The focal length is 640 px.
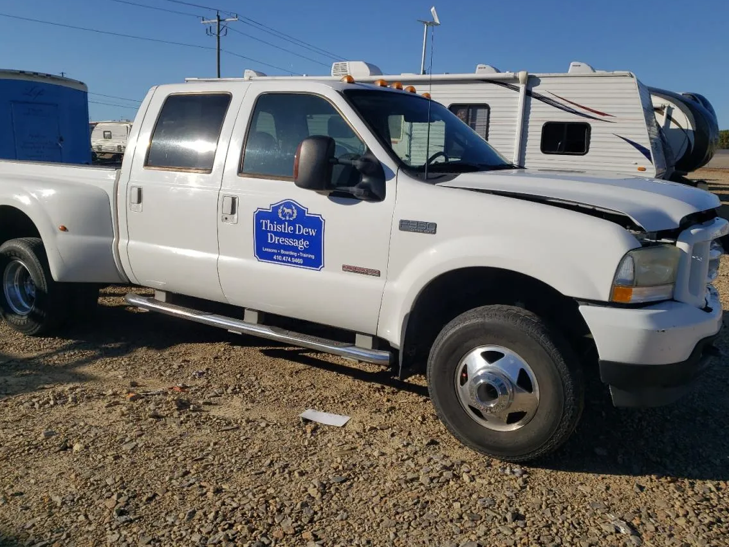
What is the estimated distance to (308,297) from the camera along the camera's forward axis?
13.4ft

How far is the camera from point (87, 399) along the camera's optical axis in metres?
4.20

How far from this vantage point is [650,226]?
310 centimetres

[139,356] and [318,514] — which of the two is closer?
[318,514]

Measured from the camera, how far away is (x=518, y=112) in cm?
1126

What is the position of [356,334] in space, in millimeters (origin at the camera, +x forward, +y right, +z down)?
(4066, -50, 390)

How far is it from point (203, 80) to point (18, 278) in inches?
93.3

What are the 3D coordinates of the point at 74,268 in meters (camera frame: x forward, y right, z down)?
(5.04, -2.29, -0.04)

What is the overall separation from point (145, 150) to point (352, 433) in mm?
2692

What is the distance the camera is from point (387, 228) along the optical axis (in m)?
3.73

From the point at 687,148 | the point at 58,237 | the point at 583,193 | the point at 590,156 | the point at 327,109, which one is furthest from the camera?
the point at 687,148

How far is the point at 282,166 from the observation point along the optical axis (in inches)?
166

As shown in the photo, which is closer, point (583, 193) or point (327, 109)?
point (583, 193)

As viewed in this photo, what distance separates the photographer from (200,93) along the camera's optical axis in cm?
475

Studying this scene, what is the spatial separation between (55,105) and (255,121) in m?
11.4

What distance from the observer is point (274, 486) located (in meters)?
3.19

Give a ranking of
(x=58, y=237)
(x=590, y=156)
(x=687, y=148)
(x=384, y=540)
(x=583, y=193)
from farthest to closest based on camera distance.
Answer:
(x=687, y=148) > (x=590, y=156) > (x=58, y=237) > (x=583, y=193) > (x=384, y=540)

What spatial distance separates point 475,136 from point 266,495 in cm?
301

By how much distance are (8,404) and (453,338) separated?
2.87 metres

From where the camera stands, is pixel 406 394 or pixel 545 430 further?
pixel 406 394

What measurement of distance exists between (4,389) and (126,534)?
84.9 inches

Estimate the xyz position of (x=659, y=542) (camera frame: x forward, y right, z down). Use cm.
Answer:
(284, 130, 118)

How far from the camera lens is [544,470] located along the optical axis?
11.4 ft
